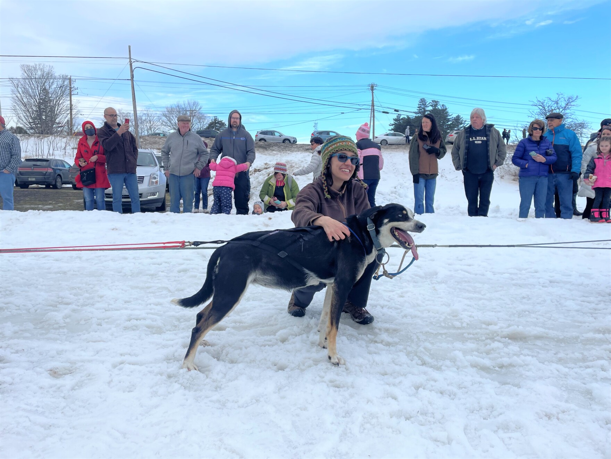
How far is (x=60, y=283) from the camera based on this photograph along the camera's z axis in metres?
4.56

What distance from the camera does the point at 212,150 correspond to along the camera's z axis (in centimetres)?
860

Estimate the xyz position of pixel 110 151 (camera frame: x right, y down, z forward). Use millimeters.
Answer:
(-3681, -1481, 7625)

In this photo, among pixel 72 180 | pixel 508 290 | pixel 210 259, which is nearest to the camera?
pixel 210 259

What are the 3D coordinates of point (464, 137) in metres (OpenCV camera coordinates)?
(3.04, -1.76, 7.71)

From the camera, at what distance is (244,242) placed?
2875 millimetres

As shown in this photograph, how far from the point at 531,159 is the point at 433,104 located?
122 ft

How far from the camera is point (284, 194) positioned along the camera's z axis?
28.0 ft

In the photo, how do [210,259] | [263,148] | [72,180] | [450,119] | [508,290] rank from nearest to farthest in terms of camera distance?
[210,259], [508,290], [72,180], [263,148], [450,119]

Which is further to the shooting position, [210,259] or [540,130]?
[540,130]

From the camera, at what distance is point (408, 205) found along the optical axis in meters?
13.9

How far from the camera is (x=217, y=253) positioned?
2.85m

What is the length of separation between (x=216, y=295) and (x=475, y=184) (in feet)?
21.3

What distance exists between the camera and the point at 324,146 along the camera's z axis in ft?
12.2

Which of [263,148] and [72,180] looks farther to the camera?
[263,148]

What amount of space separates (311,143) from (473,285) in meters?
5.28

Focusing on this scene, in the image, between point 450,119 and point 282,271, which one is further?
point 450,119

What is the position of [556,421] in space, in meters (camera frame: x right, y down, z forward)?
(1.45, 1.11, 2.33)

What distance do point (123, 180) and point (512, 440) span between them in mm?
7800

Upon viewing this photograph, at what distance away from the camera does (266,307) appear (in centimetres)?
408

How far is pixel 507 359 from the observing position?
10.0 ft

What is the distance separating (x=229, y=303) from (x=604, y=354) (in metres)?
2.92

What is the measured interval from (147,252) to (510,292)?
4.85m
